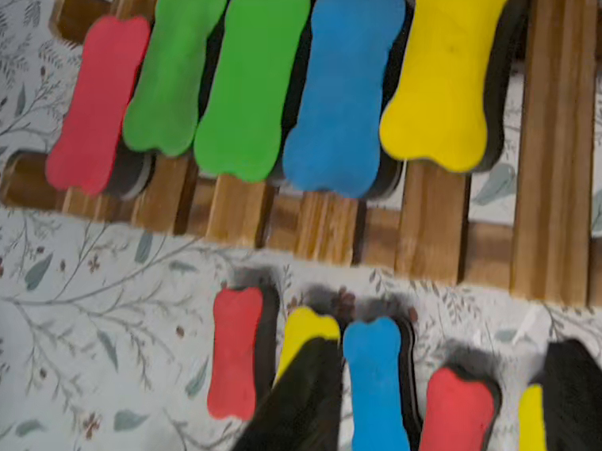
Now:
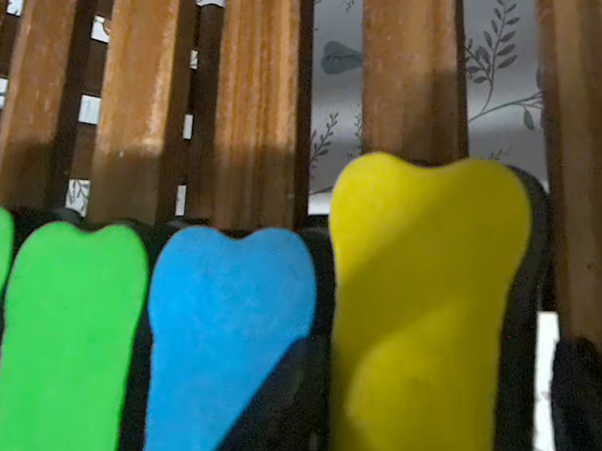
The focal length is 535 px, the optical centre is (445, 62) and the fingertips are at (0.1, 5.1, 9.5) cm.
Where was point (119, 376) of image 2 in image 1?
[291, 54]
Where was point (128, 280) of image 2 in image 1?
[299, 8]
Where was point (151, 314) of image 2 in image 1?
[311, 24]
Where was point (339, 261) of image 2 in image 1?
out of view
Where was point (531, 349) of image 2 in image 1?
[512, 50]
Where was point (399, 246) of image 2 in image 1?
out of view
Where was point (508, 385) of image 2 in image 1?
[498, 49]
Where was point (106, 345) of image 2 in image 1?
[285, 38]
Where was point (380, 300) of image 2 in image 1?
[436, 12]
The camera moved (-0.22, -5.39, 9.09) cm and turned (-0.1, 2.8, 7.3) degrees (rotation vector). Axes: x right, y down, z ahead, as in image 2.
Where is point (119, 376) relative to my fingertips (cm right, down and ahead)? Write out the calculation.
Match in image 1: (291, 54)
Lens distortion: small
With the camera's turn undone = (291, 54) rotated by (0.1, -2.8, -7.3) degrees = (263, 75)
Parallax in y = 75 - 376 = -301 px
Pixels from centre = 75 - 62 = 13 px
Depth = (focal length * move down - pixels from centre * move ahead) / parallax = (535 * (-5.39) - 13 * 9.09) / (-301) = (-2883.65 - 118.17) / (-301) = -3001.82 / (-301) = 10.0 cm
Right of the camera ≈ -6.1 cm
Down from the camera ≈ 5.5 cm
Offset = (right, down, depth) - fingertips = (-6.1, 5.5, 10.0) - (0.1, 5.1, 9.5) = (-6.2, 0.4, 0.5) cm
Would the fingertips close on that exact spot? no
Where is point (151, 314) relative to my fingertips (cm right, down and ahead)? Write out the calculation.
Match in image 1: (311, 24)
Lens distortion: small
With the camera's turn undone = (311, 24) rotated by (0.1, -2.8, -7.3) degrees = (279, 42)
Parallax in y = 42 - 314 = -272 px
Pixels from centre = 42 - 62 = -20 px
Depth = (focal length * move down - pixels from centre * move ahead) / parallax = (535 * (-5.39) - (-20) * 9.09) / (-272) = (-2883.65 - (-181.8)) / (-272) = -2701.85 / (-272) = 9.9 cm
Right of the camera ≈ -5.5 cm
Down from the camera ≈ 4.4 cm
Offset = (right, down, depth) - fingertips = (-5.5, 4.4, 9.9) - (0.1, 5.1, 9.5) = (-5.6, -0.7, 0.4) cm
Would the fingertips close on that exact spot? no
